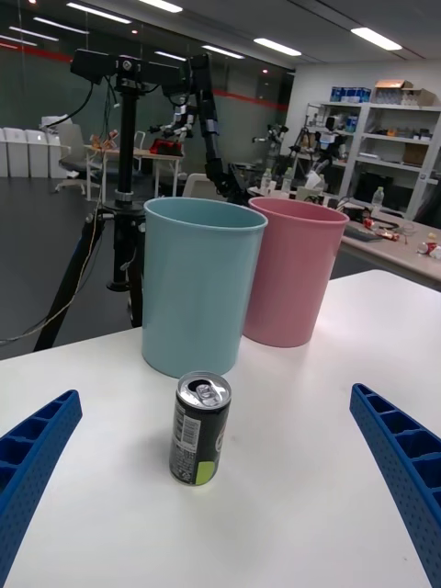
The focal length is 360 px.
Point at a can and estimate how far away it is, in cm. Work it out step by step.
Pixel: (200, 427)
Edge pixels: (194, 486), (205, 372)
Apparent size = sqrt((205 - 194)^2 + (486 - 372)^2) = 115 px
Actual size ≈ 11.4 cm
Distance from the camera = focal length * actual size / apparent size = 360 * 11.4 / 115 = 35.7 cm
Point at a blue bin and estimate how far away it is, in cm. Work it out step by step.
Pixel: (197, 284)
Edge pixels: (142, 287), (250, 289)
Apparent size = sqrt((250 - 142)^2 + (289 - 287)^2) = 108 px
Actual size ≈ 14.4 cm
Distance from the camera = focal length * actual size / apparent size = 360 * 14.4 / 108 = 48.0 cm
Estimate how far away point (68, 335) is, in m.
2.104
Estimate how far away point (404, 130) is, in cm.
647.6
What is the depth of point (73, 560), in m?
0.282
